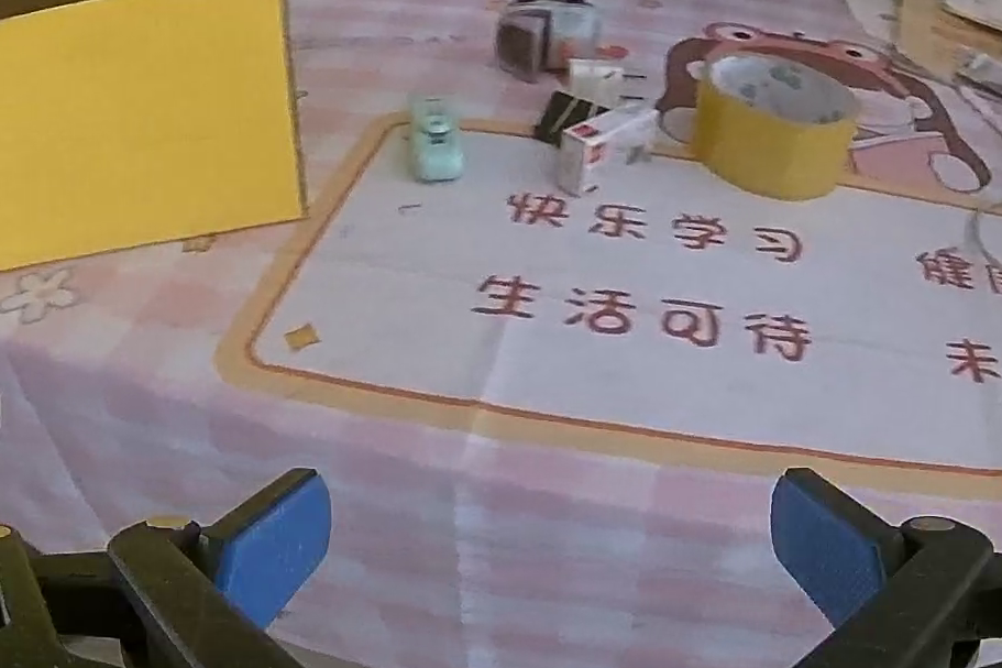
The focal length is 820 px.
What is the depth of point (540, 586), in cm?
27.4
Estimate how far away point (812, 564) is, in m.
0.112
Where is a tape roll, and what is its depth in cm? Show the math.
Pixel: (774, 127)
Opposite edges: (696, 113), (850, 141)
Span in the image = √((850 - 696)² + (141 - 113)²) = 157 px
True span ≈ 7.8 cm
Distance from the camera = focal length · true span / span in the image = 820 · 7.8 / 157 = 40.7 cm
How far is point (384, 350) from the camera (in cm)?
29.6
